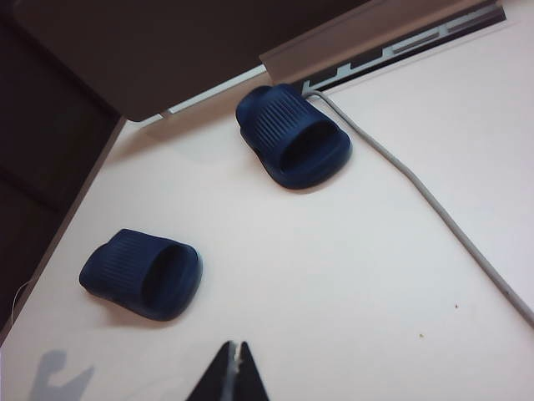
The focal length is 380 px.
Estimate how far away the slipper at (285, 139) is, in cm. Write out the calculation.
Physical span ≈ 10.7 cm
Opposite edges: (262, 162), (316, 109)
Span in the image = √((316 − 262)² + (162 − 109)²) = 76 px
Depth = focal length × physical span / span in the image = 380 × 10.7 / 76 = 53.5 cm
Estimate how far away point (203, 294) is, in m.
0.495
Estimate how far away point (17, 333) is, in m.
0.709
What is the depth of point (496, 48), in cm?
46.3
